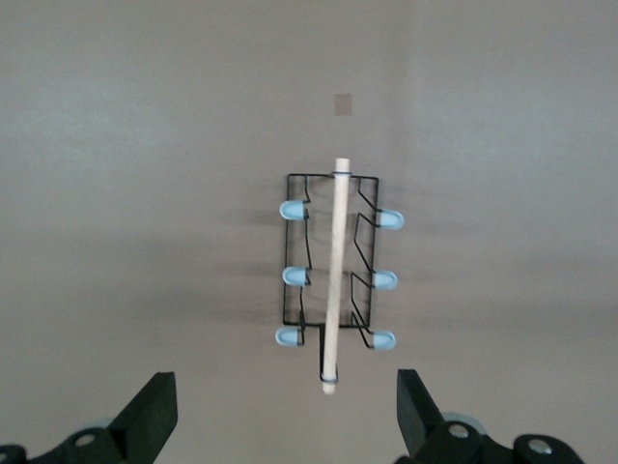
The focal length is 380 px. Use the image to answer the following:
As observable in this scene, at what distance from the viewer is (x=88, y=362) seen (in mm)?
592

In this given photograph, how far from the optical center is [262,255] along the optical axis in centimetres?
56.5

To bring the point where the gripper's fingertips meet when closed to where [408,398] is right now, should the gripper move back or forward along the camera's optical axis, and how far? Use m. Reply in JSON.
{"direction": "back", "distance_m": 0.034}

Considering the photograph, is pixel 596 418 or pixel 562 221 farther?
pixel 596 418

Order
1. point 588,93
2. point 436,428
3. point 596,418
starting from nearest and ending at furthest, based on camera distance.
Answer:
point 436,428 → point 588,93 → point 596,418

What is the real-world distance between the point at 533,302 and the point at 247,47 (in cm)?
56.5

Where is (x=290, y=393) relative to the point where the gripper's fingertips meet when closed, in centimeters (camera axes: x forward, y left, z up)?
(43.1, 2.5, -18.9)

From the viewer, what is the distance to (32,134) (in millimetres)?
543

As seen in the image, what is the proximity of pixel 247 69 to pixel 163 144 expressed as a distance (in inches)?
6.40

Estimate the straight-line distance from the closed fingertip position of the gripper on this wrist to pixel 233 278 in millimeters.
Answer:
420

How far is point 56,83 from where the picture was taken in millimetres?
533

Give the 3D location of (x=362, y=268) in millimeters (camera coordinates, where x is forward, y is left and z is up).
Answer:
(566, -76, -48)

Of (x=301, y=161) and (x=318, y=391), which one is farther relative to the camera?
(x=318, y=391)

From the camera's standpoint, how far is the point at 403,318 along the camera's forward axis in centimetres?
57.6

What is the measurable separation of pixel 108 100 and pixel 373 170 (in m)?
0.395

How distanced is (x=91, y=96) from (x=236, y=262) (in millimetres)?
317

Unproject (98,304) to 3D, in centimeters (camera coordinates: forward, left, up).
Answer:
(57.8, 33.2, -10.5)

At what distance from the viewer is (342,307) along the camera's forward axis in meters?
0.575

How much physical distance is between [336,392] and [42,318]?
0.479 metres

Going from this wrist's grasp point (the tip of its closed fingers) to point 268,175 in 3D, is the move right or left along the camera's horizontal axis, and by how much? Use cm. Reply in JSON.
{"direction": "left", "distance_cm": 5.3}

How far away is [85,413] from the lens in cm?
60.5

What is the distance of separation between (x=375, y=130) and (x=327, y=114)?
0.235ft

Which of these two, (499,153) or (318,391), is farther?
(318,391)

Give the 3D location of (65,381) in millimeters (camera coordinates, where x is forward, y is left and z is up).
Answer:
(597, 398, -234)

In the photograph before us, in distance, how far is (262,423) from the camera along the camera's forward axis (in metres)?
0.604

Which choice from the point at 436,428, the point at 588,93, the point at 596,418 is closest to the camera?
the point at 436,428

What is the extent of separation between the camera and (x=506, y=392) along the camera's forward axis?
1.936 ft
